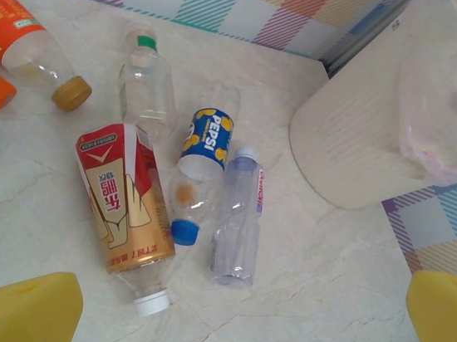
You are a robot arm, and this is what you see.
The Euclidean distance from the gripper fingertips to the slim bottle located at column 144, row 77 is 34.8 centimeters.
